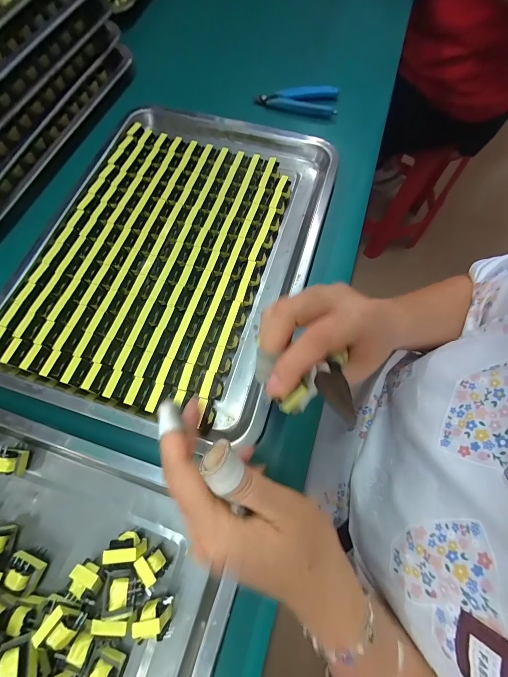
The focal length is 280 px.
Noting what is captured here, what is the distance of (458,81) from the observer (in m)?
0.612

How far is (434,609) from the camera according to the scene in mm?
179

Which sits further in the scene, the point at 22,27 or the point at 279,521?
the point at 22,27

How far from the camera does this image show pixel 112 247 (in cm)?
30.2

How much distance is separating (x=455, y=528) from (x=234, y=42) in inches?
45.55

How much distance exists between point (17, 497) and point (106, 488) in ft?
0.239

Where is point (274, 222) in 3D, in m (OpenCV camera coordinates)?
(0.023, -0.129, 0.316)

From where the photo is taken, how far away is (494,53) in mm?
580

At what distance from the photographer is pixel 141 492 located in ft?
0.788

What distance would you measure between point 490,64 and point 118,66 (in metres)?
0.733

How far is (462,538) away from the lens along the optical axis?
0.593 feet

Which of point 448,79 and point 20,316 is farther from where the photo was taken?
point 448,79

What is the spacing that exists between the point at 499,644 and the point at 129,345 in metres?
0.308

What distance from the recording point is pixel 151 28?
0.839m

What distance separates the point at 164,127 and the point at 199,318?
0.307 meters

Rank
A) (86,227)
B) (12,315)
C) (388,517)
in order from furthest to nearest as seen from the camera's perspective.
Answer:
(86,227) > (12,315) > (388,517)

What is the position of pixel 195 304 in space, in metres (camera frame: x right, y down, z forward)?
(-0.057, -0.033, 0.275)

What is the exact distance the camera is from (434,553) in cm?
18.6

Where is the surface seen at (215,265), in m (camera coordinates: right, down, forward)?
(-0.039, -0.075, 0.292)

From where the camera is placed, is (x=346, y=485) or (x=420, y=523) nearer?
(x=420, y=523)

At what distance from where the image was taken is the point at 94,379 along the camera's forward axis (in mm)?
251

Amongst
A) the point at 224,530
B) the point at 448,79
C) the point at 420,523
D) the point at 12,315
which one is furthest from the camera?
the point at 448,79

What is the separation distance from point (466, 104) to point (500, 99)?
0.076 metres
